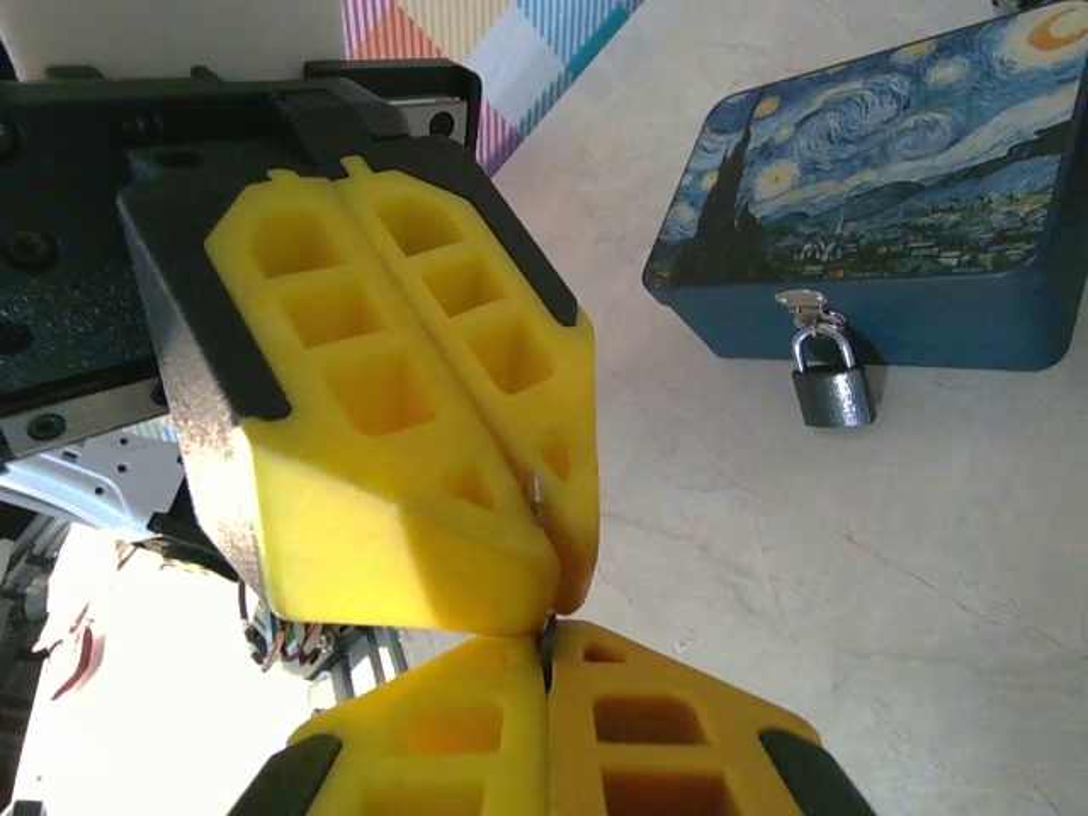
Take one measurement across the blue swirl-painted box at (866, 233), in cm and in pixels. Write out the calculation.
Real size ≈ 14.0 cm
Endpoints: (866, 58), (866, 357)
Apparent size = 357 − 58 = 299 px
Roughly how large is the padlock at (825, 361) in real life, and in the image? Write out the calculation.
Real size ≈ 5.0 cm
Endpoints: (815, 324), (843, 428)
Apparent size = √((843 − 815)² + (428 − 324)²) = 108 px
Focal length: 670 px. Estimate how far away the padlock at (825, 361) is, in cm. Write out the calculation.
Distance = focal length × real size / apparent size = 670 × 5.0 / 108 = 31.0 cm
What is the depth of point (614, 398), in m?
0.427
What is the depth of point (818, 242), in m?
0.282
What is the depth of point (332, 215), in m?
0.087
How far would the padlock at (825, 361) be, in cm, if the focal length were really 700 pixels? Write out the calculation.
Distance = focal length × real size / apparent size = 700 × 5.0 / 108 = 32.4 cm
